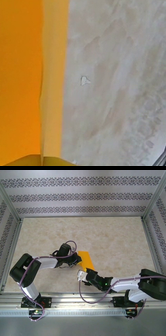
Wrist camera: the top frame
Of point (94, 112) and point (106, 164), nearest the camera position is point (94, 112).
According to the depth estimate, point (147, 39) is 29.9 centimetres from the camera.
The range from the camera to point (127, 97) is 30.5 centimetres.
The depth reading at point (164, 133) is 58.3 centimetres.
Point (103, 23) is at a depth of 20.4 centimetres.
